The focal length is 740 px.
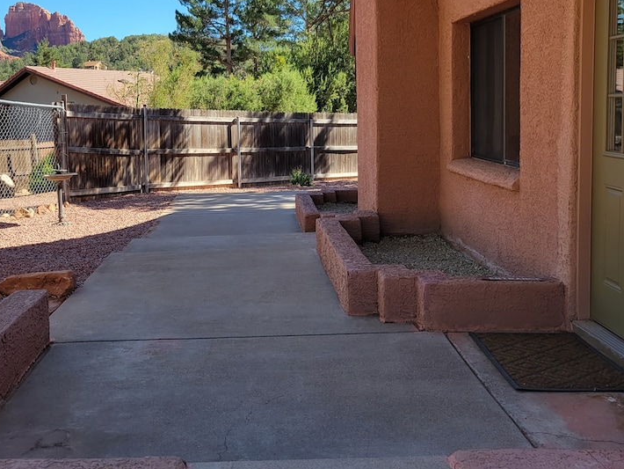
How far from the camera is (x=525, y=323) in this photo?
507 cm

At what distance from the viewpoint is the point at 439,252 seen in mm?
7522

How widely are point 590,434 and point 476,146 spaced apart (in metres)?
4.54

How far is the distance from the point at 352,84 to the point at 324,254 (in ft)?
81.3

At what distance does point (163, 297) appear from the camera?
20.0 feet

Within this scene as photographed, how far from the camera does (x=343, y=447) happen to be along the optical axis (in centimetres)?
343

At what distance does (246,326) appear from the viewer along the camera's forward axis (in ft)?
17.4

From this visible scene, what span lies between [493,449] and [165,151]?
14.5 meters

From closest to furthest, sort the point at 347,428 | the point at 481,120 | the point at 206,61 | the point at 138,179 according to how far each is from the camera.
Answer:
the point at 347,428 → the point at 481,120 → the point at 138,179 → the point at 206,61

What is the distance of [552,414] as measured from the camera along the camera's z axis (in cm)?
379

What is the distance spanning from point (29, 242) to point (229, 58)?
1349 inches

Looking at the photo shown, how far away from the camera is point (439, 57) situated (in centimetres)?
801

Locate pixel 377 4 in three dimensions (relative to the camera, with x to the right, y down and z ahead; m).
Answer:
(0.70, -2.47, 7.87)

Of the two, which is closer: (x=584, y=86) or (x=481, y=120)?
(x=584, y=86)

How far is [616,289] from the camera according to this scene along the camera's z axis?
15.1 ft

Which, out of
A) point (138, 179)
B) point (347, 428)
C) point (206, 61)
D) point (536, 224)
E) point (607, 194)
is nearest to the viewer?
point (347, 428)

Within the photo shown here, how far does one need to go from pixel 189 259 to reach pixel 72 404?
3884 mm

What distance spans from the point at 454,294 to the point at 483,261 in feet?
6.29

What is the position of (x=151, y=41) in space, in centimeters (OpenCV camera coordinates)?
(-686, -825, 3057)

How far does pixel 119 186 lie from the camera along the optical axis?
1582 cm

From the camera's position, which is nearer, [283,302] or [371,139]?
[283,302]

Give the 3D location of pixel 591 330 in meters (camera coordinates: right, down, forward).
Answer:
(1.72, 0.59, 4.84)

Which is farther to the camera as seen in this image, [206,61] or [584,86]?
[206,61]
